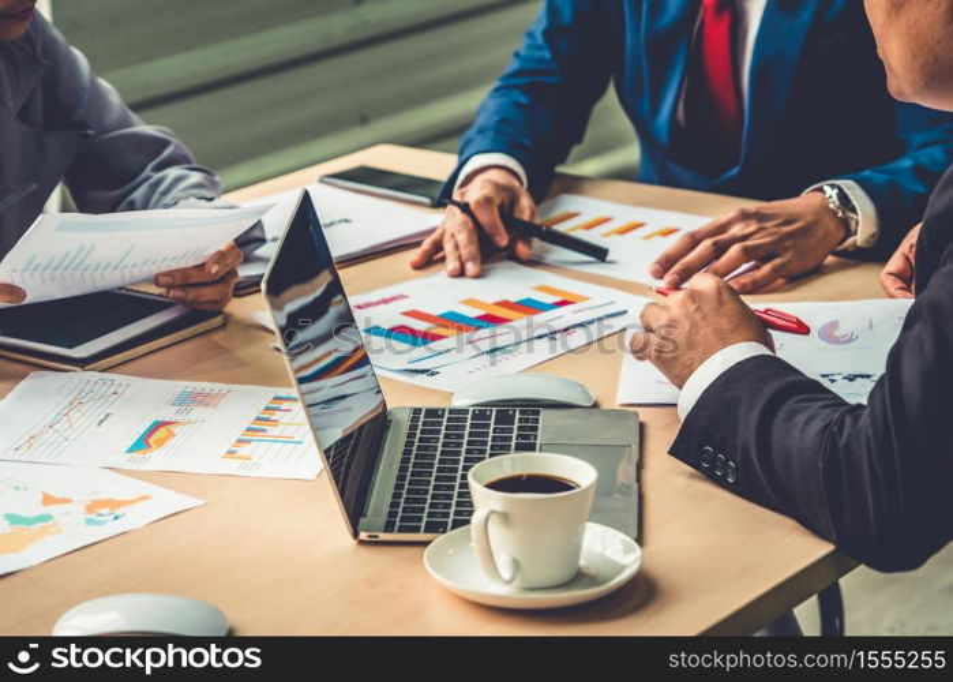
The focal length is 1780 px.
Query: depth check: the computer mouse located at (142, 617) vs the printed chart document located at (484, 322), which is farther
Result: the printed chart document
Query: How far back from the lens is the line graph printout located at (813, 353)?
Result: ~164.0 centimeters
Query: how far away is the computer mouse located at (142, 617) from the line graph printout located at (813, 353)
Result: ~69.7 centimeters
